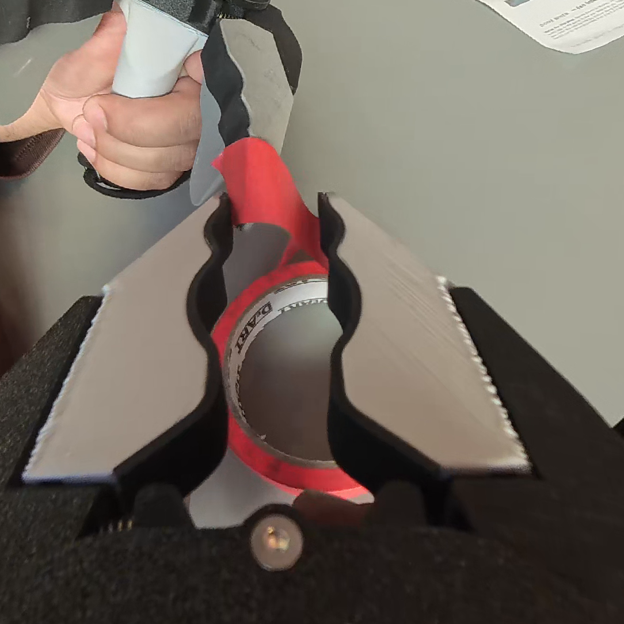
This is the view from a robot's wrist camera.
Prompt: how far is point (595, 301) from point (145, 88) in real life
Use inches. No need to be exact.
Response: Around 9 inches.

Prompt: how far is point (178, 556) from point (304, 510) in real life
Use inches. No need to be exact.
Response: Around 6 inches.

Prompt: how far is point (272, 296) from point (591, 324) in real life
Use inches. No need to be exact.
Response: Around 6 inches.

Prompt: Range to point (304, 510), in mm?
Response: It's 187 millimetres away.

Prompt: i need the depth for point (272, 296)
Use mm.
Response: Depth: 212 millimetres.

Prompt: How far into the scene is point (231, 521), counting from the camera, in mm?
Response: Looks like 197 millimetres.

